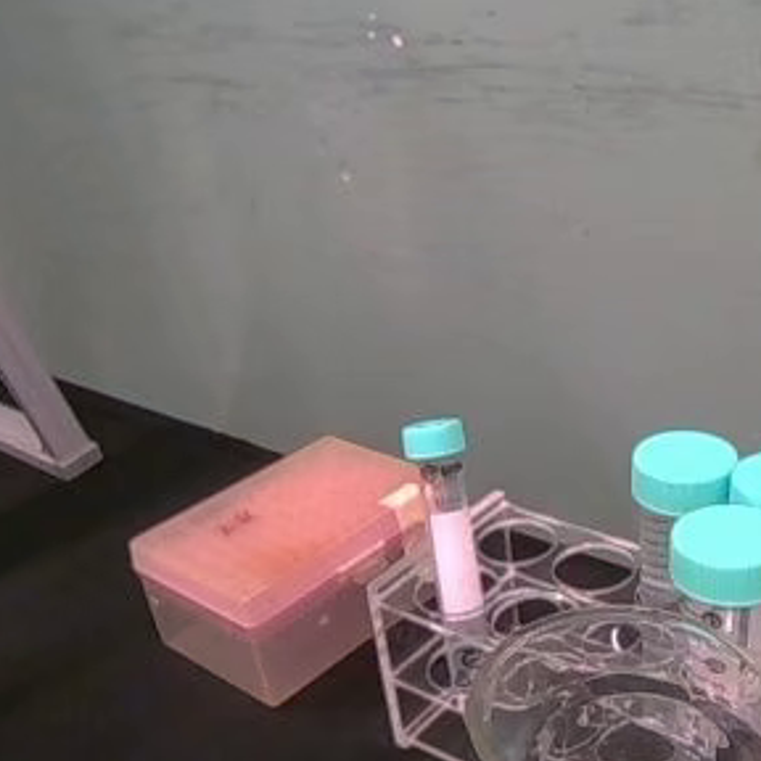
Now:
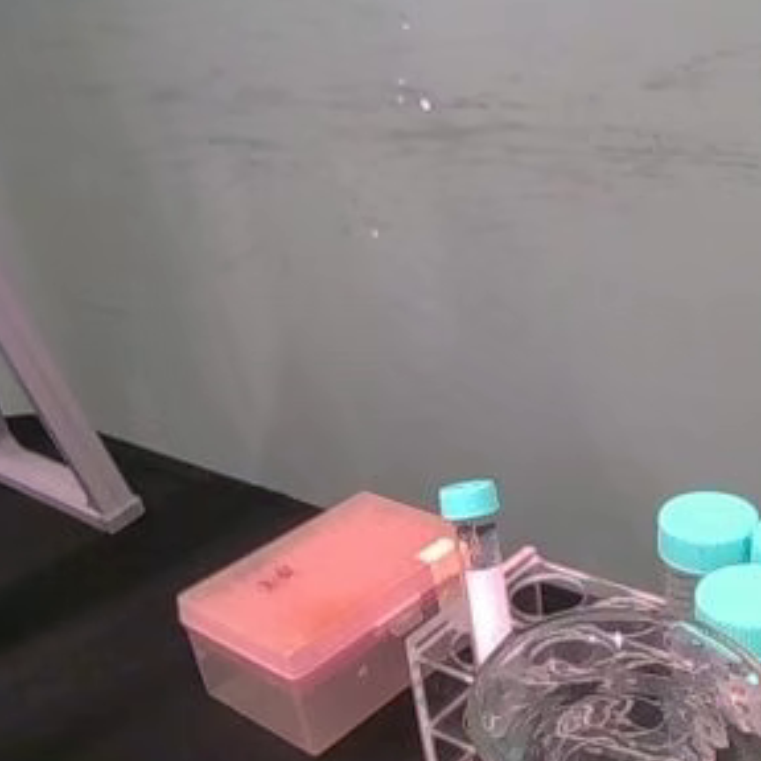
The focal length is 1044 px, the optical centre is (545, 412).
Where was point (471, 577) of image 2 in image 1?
[436, 521]
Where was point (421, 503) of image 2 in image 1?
[386, 447]
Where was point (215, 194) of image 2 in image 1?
[179, 135]
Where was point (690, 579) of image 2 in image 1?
[665, 522]
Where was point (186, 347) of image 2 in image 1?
[151, 295]
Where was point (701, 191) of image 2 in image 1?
[682, 132]
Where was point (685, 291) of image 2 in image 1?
[664, 237]
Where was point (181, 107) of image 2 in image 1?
[143, 43]
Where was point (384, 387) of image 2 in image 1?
[354, 336]
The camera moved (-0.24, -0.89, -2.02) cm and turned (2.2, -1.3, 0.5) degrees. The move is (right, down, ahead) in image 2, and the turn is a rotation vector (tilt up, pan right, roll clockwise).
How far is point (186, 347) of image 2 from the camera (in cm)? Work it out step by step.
Match in image 1: (151, 295)
Lens distortion: small
Corrected for the turn = (151, 295) rotated by (-2.2, 1.3, -0.5) degrees = (178, 340)
Disparity in x = 178 − 186 = -8 px, too small to triangulate
Estimated depth ≈ 120.8 cm
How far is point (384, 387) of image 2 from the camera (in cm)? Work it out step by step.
Match in image 1: (354, 336)
Lens distortion: small
Corrected for the turn = (354, 336) rotated by (-2.2, 1.3, -0.5) degrees = (378, 378)
Disparity in y = 378 − 387 = -9 px, too small to triangulate
Estimated depth ≈ 101.6 cm
